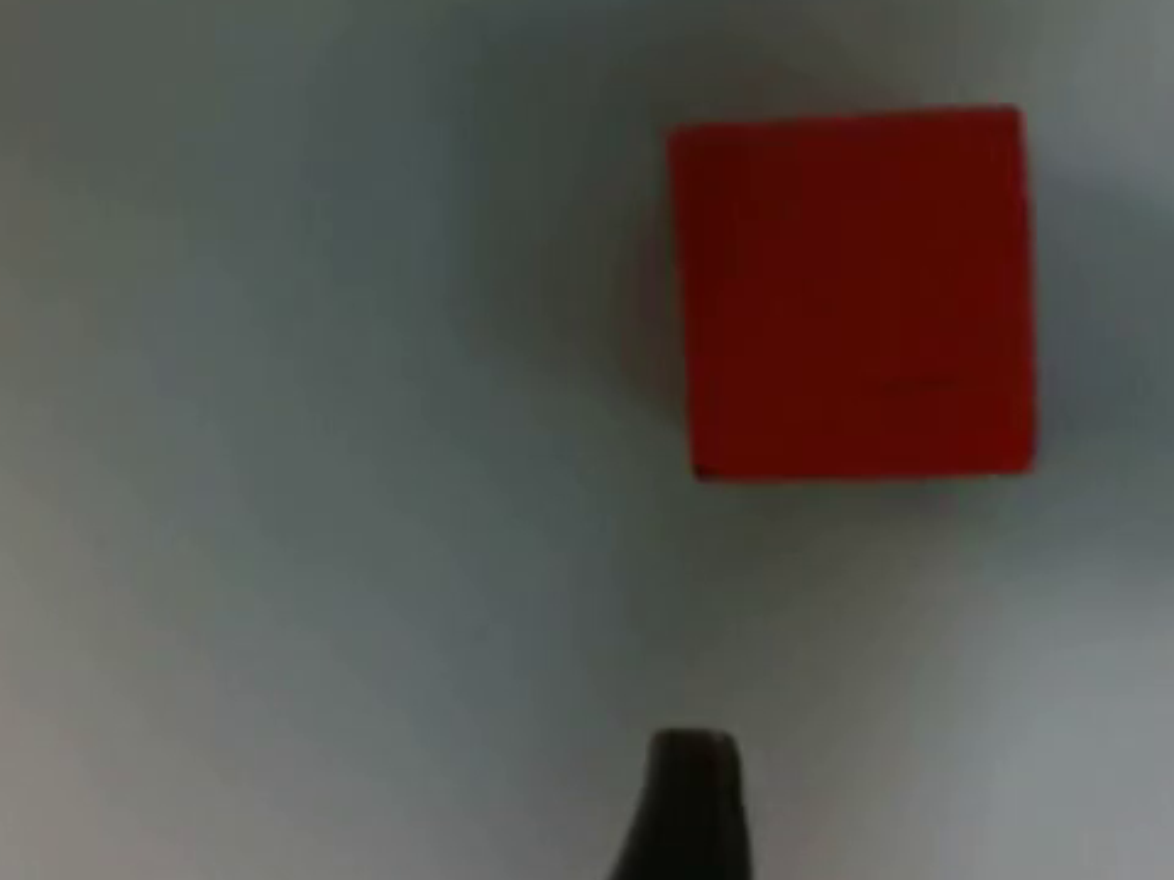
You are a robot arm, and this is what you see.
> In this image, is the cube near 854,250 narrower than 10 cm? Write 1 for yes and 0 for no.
1
